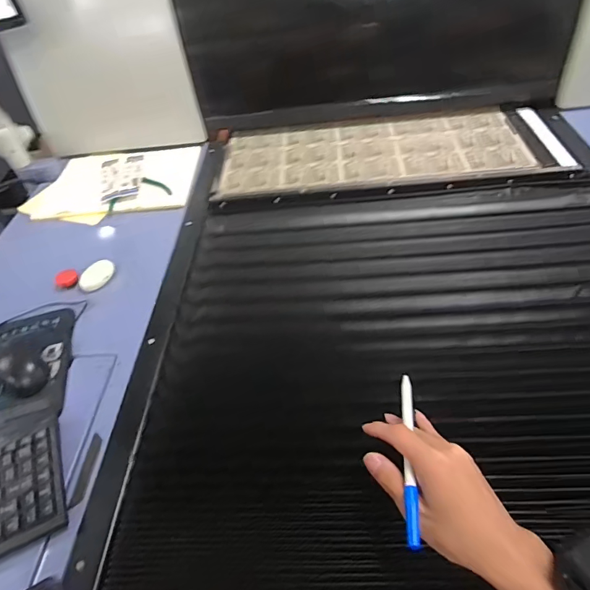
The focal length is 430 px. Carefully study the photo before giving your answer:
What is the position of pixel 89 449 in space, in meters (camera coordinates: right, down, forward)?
(-0.240, 0.181, 0.507)

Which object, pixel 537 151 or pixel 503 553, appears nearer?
pixel 503 553

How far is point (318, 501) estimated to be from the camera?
454 mm

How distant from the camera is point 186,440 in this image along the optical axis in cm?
52.2

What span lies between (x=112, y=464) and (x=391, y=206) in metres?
0.60

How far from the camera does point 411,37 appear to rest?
171.2 cm

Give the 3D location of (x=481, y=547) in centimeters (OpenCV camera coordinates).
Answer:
(14.5, 19.5, 33.6)

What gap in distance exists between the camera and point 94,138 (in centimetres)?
94.1

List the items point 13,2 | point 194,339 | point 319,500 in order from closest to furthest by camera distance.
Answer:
point 319,500, point 194,339, point 13,2

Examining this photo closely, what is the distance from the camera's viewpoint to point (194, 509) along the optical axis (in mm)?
463

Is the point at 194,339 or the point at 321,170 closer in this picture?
the point at 194,339

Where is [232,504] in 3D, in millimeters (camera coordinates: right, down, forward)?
(-67, 226, 465)

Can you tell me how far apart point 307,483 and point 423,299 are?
0.32 m

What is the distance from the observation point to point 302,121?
3.858 ft

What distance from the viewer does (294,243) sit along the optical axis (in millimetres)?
757

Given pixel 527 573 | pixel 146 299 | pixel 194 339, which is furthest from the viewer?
pixel 146 299

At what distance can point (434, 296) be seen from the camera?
649mm

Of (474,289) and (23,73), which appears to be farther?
(23,73)

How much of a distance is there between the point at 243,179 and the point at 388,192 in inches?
11.84

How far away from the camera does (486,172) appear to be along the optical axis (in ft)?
2.68

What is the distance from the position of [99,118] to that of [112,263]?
364mm

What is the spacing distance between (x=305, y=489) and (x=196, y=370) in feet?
0.71

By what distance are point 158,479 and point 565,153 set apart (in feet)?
2.96
